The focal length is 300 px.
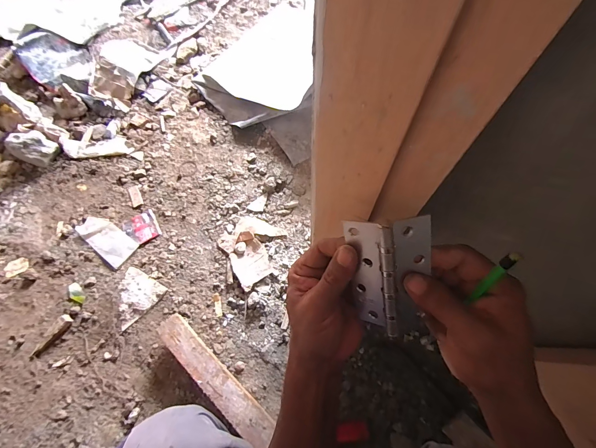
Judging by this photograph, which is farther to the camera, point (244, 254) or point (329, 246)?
point (244, 254)

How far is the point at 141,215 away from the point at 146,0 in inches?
39.41

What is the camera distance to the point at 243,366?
0.68 meters

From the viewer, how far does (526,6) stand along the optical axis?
11.7cm

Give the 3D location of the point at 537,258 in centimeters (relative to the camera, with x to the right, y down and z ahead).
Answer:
(23.3, 3.4, 29.5)

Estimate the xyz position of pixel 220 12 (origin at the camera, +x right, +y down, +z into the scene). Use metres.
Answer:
(-0.319, -0.875, 1.252)

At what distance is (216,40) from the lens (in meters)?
1.22

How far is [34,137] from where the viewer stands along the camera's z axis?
96.2 cm

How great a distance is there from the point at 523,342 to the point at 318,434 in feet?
0.64

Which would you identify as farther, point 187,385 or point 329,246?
point 187,385

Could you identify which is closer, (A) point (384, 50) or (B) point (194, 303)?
(A) point (384, 50)

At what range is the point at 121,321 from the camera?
74.6 centimetres

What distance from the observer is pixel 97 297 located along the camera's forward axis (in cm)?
78.3

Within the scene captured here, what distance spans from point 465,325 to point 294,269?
147mm

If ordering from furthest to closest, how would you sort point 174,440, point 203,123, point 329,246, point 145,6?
1. point 145,6
2. point 203,123
3. point 174,440
4. point 329,246

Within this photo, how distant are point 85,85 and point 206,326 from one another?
99.6cm

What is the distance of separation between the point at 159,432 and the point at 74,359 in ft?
1.85

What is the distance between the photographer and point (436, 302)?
0.751 feet

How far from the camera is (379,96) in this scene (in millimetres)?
178

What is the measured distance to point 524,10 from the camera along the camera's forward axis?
119 mm

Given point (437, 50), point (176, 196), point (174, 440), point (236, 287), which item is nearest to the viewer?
point (437, 50)

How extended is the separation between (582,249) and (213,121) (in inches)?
39.73

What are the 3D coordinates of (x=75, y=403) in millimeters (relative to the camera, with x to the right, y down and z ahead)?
(-484, 391, 660)
